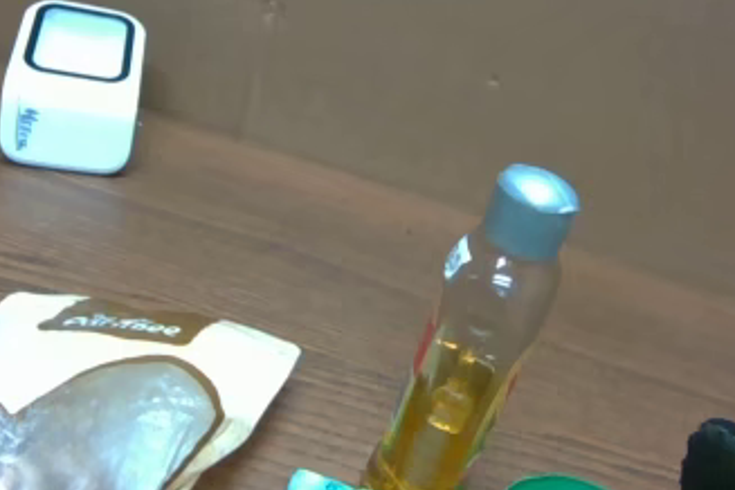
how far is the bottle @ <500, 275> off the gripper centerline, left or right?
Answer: right by 6.0 cm
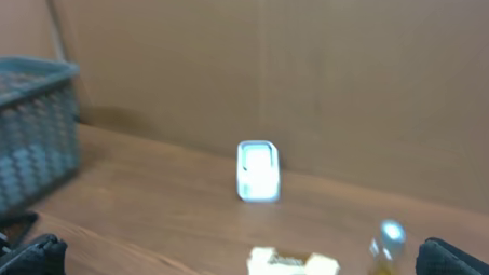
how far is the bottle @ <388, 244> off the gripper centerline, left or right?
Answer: right by 18.8 cm
